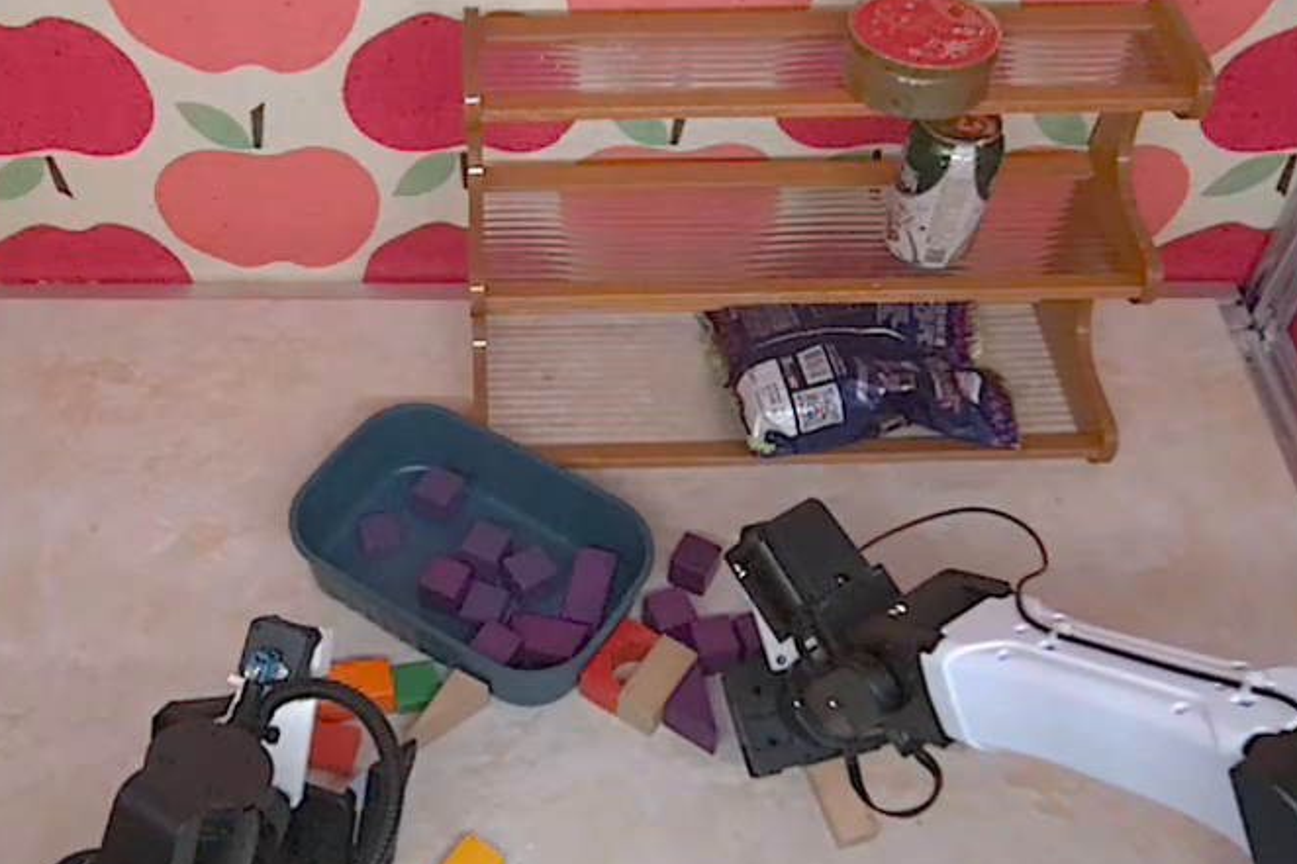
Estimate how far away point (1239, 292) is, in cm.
125.8
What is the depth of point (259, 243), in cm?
123.4
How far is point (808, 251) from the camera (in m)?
1.217
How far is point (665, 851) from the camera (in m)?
0.922
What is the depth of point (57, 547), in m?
1.070
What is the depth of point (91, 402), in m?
1.161
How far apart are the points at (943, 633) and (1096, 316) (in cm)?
56.1
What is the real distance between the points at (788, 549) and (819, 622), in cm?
4.2
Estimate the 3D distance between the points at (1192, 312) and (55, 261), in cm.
98.5
